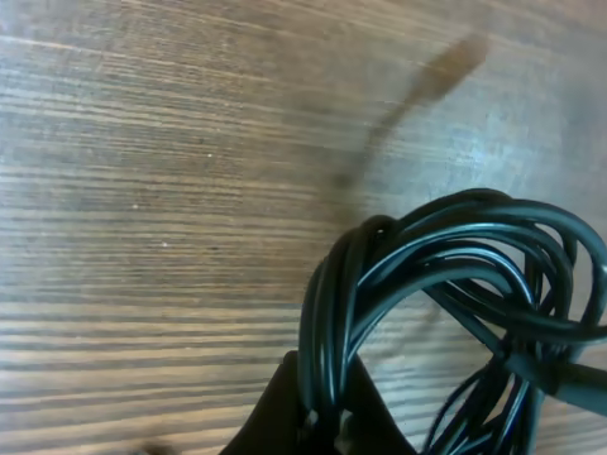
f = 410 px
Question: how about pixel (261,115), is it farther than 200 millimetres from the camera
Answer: nope

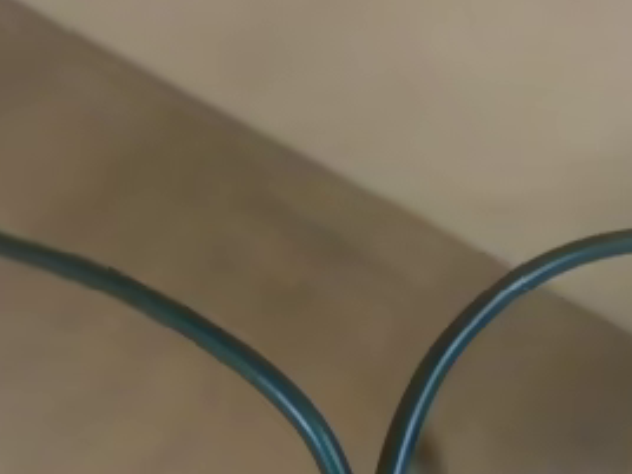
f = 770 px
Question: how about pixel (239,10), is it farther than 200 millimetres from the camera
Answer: yep

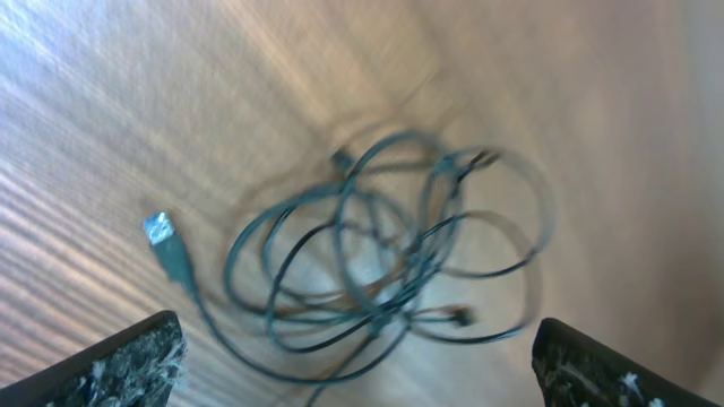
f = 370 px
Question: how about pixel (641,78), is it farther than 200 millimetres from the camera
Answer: yep

